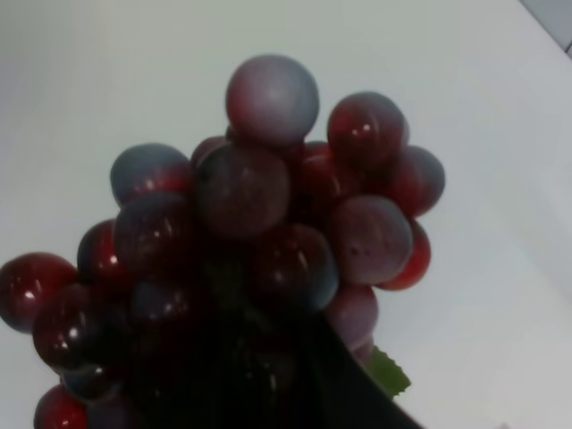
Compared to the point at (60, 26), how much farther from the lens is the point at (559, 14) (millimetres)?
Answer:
About 59 mm
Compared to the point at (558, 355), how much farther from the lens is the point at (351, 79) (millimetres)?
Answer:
About 67 mm
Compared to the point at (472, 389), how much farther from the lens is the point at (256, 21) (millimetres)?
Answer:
About 95 mm
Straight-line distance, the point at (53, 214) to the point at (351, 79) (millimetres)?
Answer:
About 224 mm
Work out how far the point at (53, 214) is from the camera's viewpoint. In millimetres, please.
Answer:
About 332 mm
